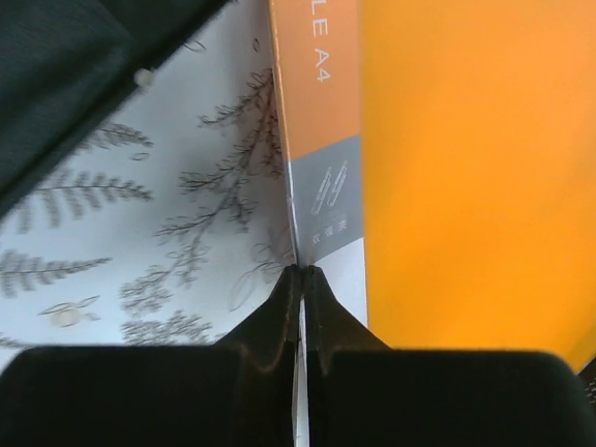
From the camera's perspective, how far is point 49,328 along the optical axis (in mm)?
153

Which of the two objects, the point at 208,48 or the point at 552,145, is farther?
the point at 552,145

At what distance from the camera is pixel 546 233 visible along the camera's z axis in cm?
23.9

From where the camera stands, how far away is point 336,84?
0.482 ft

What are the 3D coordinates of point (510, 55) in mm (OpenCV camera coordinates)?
(97, -77, 182)

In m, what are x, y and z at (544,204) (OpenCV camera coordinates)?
(0.142, -0.011, 0.228)

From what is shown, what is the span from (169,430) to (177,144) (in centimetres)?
13.1

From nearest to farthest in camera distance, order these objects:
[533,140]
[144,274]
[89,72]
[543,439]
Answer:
[543,439], [89,72], [144,274], [533,140]

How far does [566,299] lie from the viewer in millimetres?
271

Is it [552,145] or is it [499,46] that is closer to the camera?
[499,46]

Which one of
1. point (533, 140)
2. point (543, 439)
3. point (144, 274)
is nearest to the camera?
point (543, 439)

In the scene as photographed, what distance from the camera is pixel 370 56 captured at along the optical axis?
155 millimetres

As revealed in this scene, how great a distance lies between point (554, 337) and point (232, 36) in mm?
286

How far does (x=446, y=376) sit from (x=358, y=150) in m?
0.133

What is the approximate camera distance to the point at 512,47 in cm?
18.1

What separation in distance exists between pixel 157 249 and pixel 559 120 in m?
0.209

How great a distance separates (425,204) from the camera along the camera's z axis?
191mm

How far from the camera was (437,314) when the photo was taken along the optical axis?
21.9cm

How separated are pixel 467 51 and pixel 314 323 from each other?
0.468ft

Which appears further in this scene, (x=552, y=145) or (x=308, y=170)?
(x=552, y=145)

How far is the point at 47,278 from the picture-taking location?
0.147 m

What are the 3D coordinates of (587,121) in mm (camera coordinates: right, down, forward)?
(160, -56, 219)

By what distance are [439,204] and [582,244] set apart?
0.440 feet
